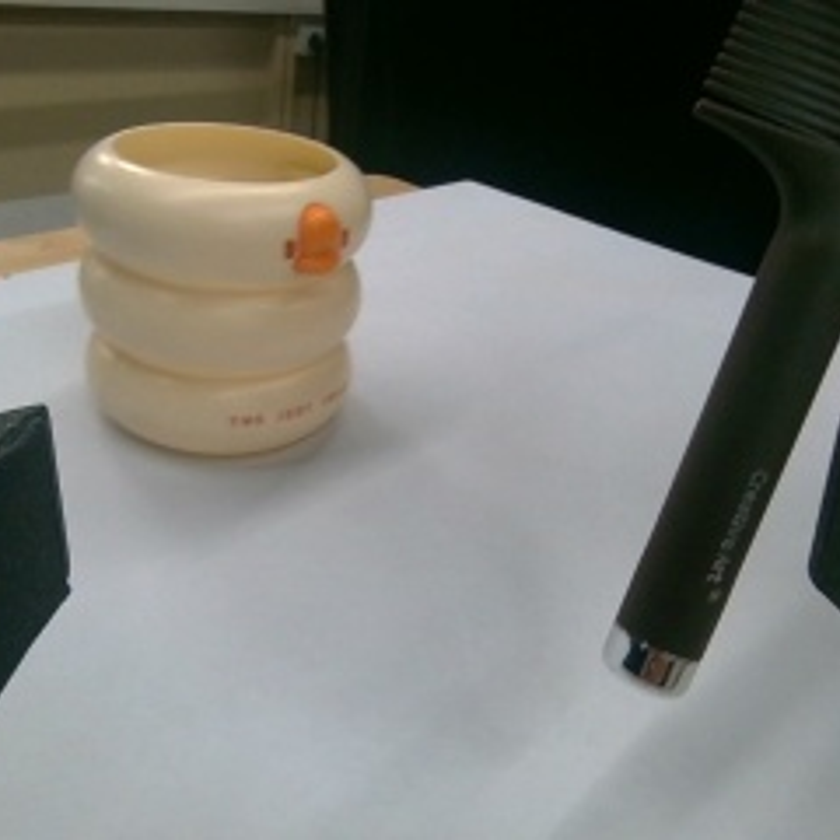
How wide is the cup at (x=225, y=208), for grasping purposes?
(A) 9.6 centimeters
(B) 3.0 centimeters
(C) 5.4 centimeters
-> (A)
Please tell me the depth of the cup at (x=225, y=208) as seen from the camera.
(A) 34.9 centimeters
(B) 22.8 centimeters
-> (B)
